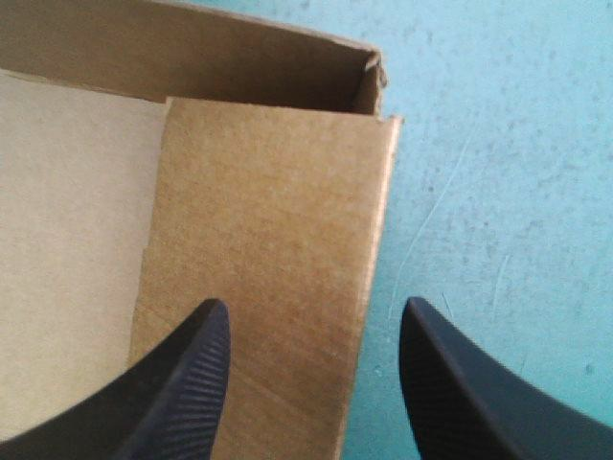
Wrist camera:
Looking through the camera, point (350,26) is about 9 in away.
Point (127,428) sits 3 in from the camera.
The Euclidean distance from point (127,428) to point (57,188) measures 8 in.
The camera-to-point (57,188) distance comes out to 9 in.
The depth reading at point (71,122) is 9 in.
